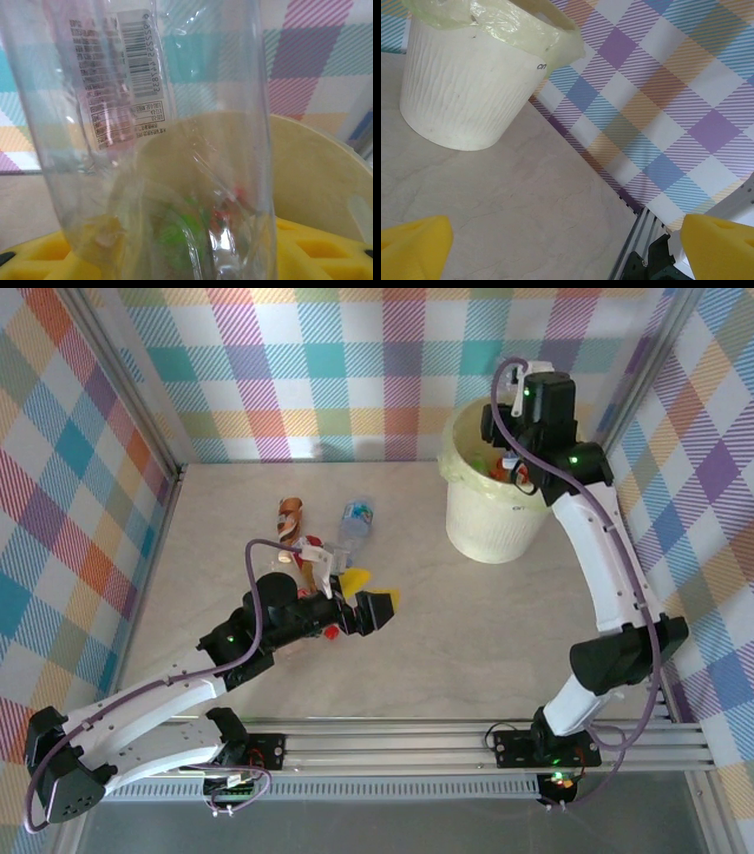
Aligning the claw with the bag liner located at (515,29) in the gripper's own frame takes 6.4cm left and 7.3cm up.
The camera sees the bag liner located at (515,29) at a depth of 29.7cm.
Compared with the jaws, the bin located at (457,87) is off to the left.
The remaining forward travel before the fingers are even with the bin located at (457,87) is 28.3cm.
